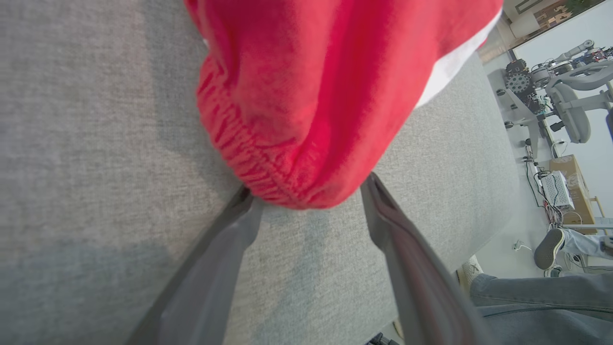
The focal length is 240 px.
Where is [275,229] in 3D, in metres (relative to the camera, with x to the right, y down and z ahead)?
(-0.013, 0.028, 0.101)

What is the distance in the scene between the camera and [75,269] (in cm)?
6.3

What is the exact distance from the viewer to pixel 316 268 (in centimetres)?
11.2

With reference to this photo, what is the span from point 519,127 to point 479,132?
2.207 meters

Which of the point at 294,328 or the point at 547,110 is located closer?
the point at 294,328

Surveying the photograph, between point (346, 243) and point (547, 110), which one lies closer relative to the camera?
point (346, 243)

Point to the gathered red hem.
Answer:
(287, 182)

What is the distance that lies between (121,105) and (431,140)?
0.700ft

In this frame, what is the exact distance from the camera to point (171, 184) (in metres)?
0.079

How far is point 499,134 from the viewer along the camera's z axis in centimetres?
36.0

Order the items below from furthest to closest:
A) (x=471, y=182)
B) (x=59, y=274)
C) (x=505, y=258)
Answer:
(x=505, y=258) > (x=471, y=182) > (x=59, y=274)

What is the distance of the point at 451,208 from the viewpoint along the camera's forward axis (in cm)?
20.7

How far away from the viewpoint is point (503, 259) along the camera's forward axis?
1.057 m

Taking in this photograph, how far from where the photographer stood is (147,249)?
73mm

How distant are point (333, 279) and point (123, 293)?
87 mm

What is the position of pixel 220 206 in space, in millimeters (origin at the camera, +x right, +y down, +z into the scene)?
(-32, 16, 88)

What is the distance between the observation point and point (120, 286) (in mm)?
68

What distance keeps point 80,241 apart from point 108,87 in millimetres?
48
